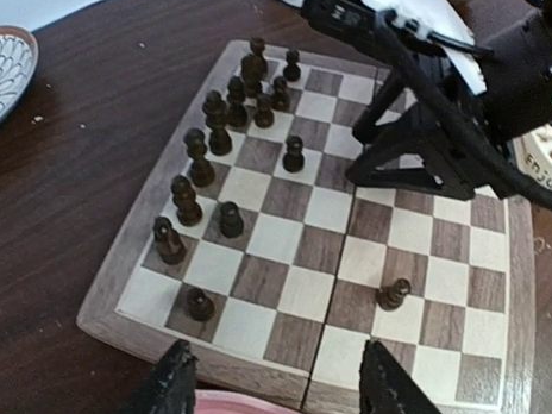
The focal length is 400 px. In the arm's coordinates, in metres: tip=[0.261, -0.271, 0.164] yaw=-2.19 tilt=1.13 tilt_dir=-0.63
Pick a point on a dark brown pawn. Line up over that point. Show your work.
Dark brown pawn: pixel (183, 194)
Going straight down, the gripper lands at: (273, 401)
Gap right in the image ≈ -0.055 m
Gap up in the image ≈ 0.111 m
Image right, in the arm's axes = (cos(yaw), sin(yaw)) = (cos(-2.19), sin(-2.19)) = (-0.580, -0.814)
Image up, in the arm's axes = (-sin(yaw), cos(yaw)) = (0.814, -0.580)
Move = gap right × image right + gap up × image up = -0.055 × (-0.580, -0.814) + 0.111 × (0.814, -0.580) = (0.122, -0.020) m
Goal = tip + move = (0.261, -0.271) + (0.122, -0.020) = (0.383, -0.291) m
Distance to move = √(0.122² + (-0.020)²) = 0.124 m
Lined up to begin with (within 0.02 m)? 0.124 ≥ 0.02, so no
